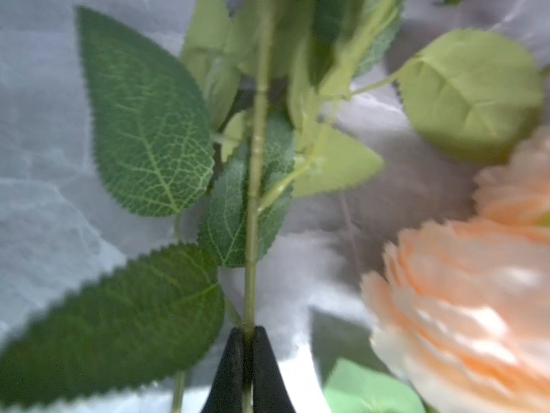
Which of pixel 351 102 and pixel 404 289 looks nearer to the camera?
pixel 404 289

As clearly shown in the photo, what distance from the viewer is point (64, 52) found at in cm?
8.3

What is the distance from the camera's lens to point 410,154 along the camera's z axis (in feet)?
0.363

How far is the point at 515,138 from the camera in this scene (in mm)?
98

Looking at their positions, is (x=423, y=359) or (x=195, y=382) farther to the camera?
(x=195, y=382)

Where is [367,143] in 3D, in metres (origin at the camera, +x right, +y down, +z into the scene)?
(0.040, -0.026, 0.107)

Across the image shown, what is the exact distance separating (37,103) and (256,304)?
0.384 feet

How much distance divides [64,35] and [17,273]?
0.298 feet

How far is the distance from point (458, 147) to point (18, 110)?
0.598 ft

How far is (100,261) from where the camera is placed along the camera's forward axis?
0.284ft

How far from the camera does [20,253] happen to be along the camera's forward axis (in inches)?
3.19

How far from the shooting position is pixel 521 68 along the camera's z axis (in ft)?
0.307

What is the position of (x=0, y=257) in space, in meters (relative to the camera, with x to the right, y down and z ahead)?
(-0.110, 0.019, 0.080)

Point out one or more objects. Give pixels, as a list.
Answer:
- green stem [253,214]

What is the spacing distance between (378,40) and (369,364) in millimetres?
121

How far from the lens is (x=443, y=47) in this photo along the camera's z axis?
98 mm

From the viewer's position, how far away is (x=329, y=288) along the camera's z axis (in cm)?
10.5
